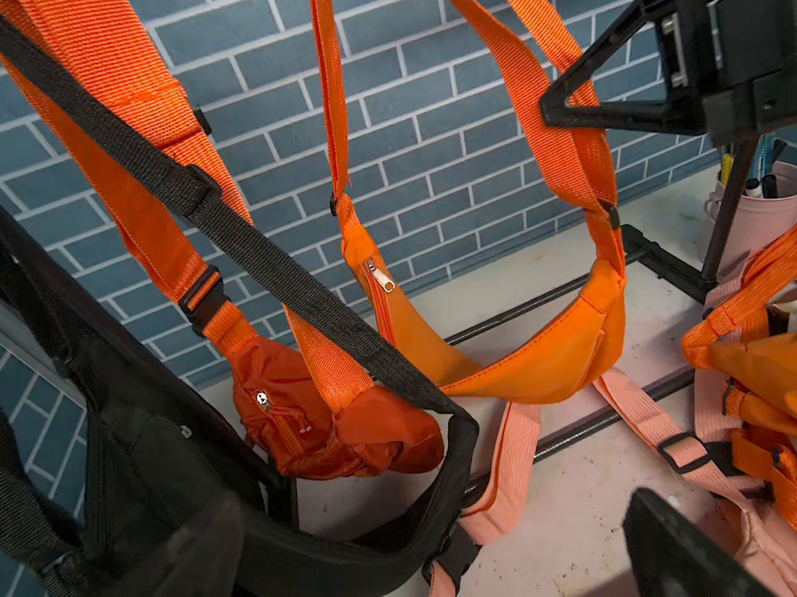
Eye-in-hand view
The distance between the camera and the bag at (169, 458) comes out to 26.9 cm.
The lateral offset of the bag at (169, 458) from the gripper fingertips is 18.2 cm to the left.
